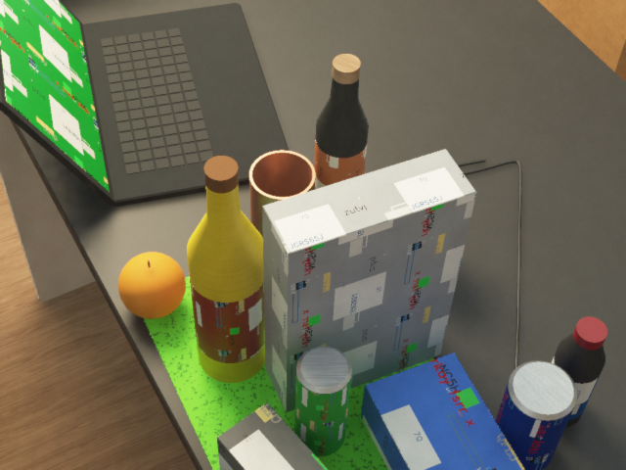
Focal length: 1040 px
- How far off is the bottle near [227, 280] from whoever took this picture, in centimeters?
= 98
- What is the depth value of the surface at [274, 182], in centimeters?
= 125
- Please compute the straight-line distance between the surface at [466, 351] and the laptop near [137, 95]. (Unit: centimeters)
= 56
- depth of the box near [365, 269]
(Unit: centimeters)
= 96
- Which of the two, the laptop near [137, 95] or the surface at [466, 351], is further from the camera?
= laptop near [137, 95]
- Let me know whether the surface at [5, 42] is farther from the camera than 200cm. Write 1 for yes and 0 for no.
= 0
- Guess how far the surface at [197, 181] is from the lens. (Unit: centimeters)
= 130
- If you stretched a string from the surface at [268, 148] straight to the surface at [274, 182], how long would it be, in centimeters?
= 10
